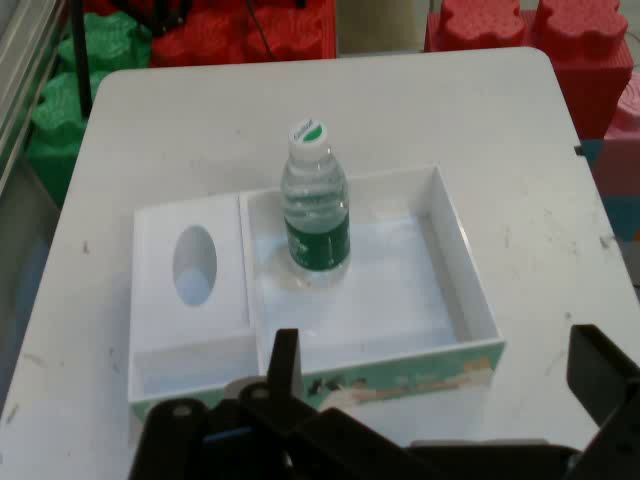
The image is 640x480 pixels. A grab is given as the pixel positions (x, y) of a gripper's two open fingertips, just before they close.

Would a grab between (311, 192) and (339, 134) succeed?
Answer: Yes

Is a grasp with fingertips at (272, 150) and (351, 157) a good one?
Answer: Yes

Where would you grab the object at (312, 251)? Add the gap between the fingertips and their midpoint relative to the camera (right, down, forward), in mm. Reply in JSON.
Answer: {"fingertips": [[260, 159], [357, 168]], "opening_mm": 80, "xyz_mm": [-10, -61, 489]}

